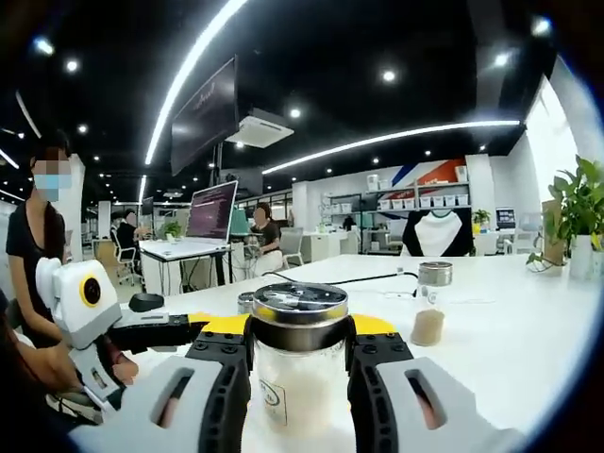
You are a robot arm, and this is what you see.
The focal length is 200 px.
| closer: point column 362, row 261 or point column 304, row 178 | Point column 362, row 261. |
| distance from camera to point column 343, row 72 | 207 cm. |
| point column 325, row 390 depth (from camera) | 9 cm. |
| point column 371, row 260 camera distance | 97 cm. |
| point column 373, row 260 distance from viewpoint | 93 cm. |
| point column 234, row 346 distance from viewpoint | 7 cm. |
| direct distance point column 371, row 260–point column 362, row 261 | 7 cm. |
